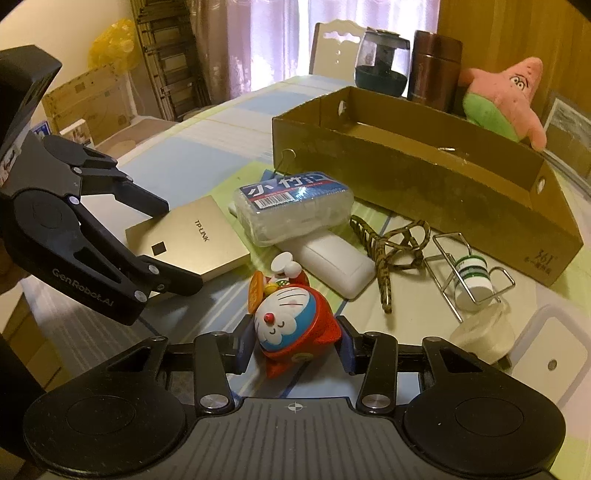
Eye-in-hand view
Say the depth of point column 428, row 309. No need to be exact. 7 in.
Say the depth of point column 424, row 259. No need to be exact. 9 in.
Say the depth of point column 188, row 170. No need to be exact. 12 in.
